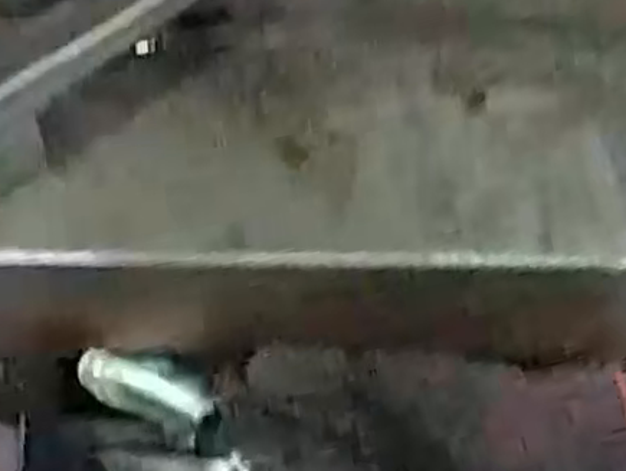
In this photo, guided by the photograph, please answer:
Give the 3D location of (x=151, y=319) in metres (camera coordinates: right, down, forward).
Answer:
(-0.077, 0.040, 0.466)

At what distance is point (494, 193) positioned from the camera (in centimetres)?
38.2

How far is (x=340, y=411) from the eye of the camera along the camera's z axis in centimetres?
45.4

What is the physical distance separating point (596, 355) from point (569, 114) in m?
0.131

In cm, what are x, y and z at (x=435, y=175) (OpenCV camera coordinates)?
(4.8, -2.4, 38.5)

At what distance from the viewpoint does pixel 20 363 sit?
46.5cm

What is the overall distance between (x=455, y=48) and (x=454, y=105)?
0.026 meters

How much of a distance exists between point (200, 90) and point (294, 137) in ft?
0.136

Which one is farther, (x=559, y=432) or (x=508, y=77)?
(x=559, y=432)

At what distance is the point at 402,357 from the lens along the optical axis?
462mm

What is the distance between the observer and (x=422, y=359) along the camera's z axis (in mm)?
464

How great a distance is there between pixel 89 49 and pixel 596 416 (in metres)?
0.289

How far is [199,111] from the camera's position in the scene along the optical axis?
38.1 cm

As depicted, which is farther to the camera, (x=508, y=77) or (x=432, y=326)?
(x=432, y=326)

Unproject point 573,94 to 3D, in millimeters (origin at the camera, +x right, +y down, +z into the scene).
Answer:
(107, -58, 404)

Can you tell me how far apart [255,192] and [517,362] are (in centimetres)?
16.6

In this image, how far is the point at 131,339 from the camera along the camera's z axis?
46.6 centimetres

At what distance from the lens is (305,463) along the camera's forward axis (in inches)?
17.68

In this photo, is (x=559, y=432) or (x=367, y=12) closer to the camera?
(x=367, y=12)

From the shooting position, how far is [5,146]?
0.340 metres
